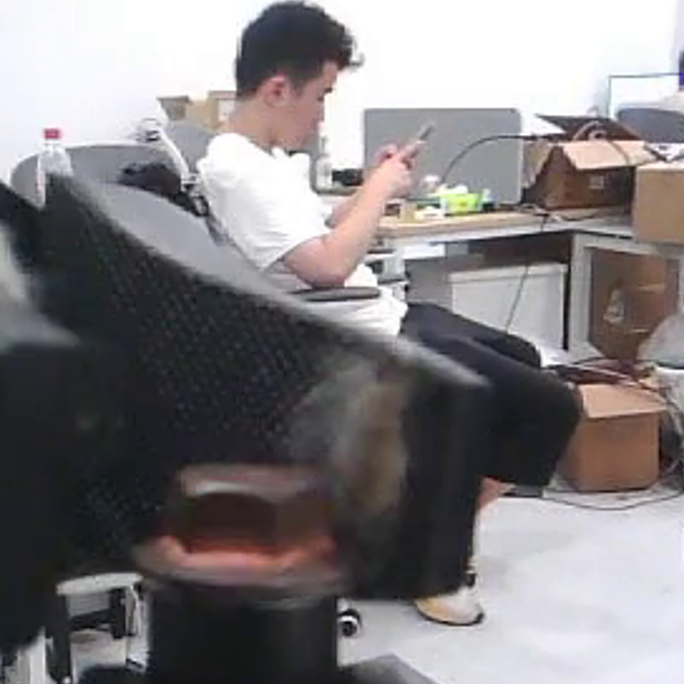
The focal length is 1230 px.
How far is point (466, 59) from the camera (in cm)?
489.1
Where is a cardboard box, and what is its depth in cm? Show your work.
Location: (614, 456)
Opposite edges: (609, 491), (617, 385)
Size in pixels = sqrt((617 - 609)^2 + (491 - 385)^2) = 106 px
Real size: about 27.9 cm
Depth = focal length * real size / size in pixels = 1230 * 27.9 / 106 = 323.7 cm
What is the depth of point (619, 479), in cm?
323.8
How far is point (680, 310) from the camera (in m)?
3.451
